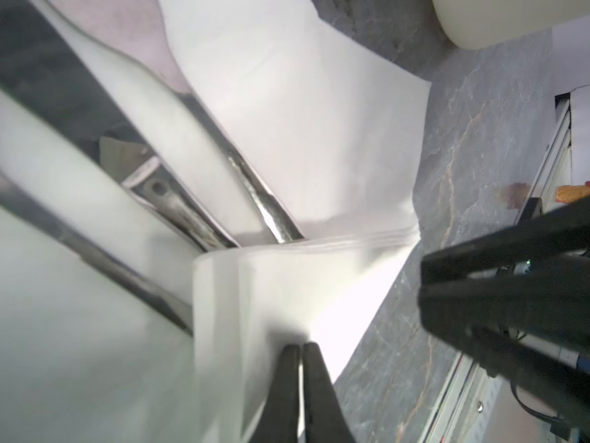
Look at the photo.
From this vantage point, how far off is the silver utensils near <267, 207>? Maybe 8.8 cm.
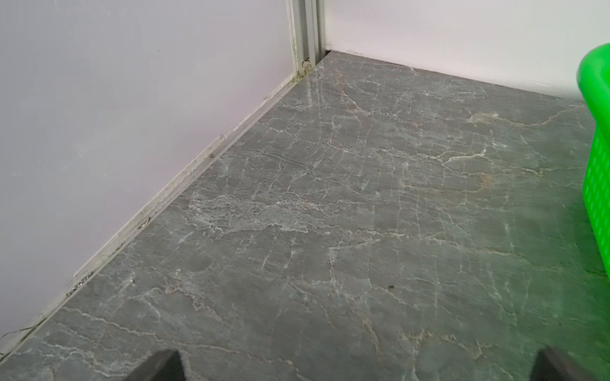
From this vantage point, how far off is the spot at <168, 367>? Maybe 10.2 cm.
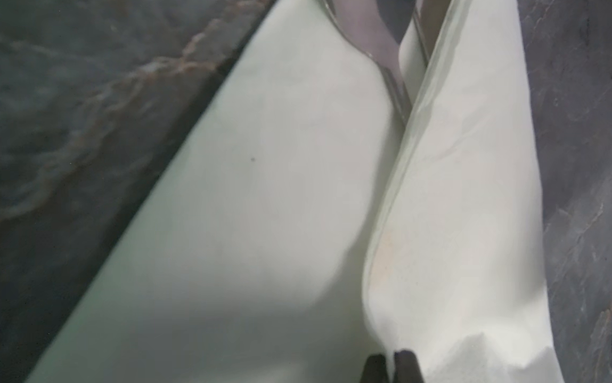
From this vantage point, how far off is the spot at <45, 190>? Maybe 7.1 cm.
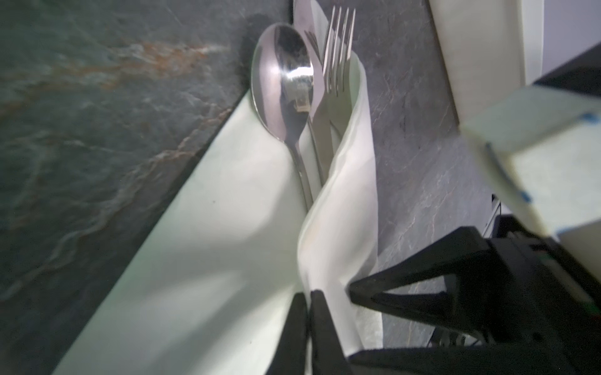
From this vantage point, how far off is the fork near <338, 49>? Maybe 12.4 cm.
